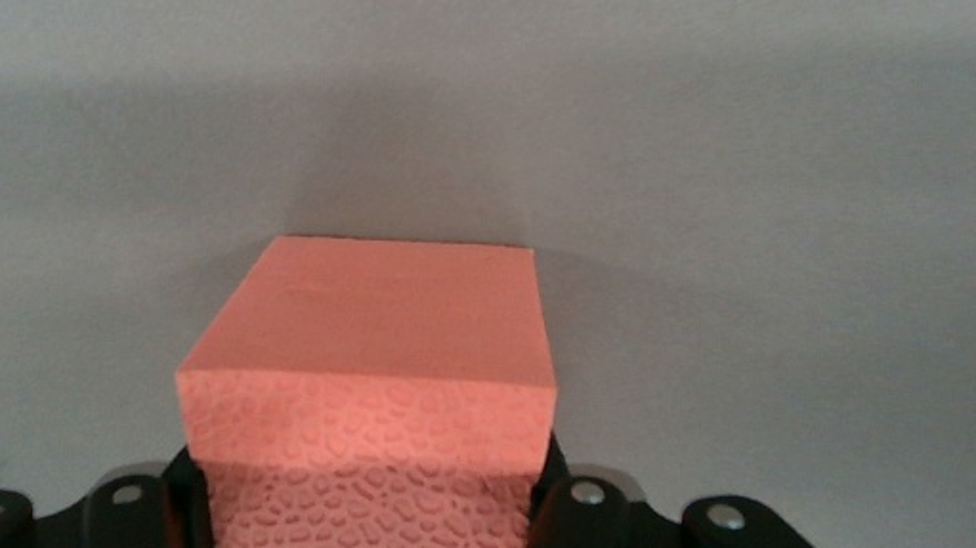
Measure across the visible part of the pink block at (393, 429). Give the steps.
True size: about 5.9 cm
Endpoints: (186, 429), (549, 429)
Size in pixels = 549 - 186 = 363 px
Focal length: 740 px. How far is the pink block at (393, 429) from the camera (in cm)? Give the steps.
Depth = focal length * true size / size in pixels = 740 * 5.9 / 363 = 12.0 cm
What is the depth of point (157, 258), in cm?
17.8
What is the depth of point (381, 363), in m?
0.119
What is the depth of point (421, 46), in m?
0.161
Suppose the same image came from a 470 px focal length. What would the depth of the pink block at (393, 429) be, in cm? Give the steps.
Depth = focal length * true size / size in pixels = 470 * 5.9 / 363 = 7.6 cm
